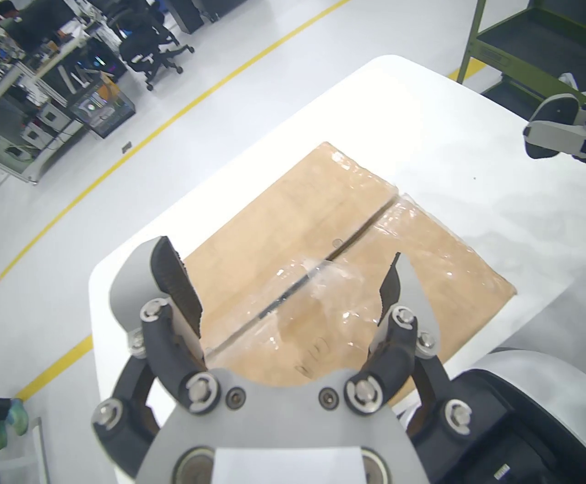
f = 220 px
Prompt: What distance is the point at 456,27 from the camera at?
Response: 1344 millimetres.

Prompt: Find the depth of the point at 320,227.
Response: 229 millimetres.

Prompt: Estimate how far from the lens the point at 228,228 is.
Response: 268 millimetres.

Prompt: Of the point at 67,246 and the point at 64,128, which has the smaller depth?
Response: The point at 67,246.

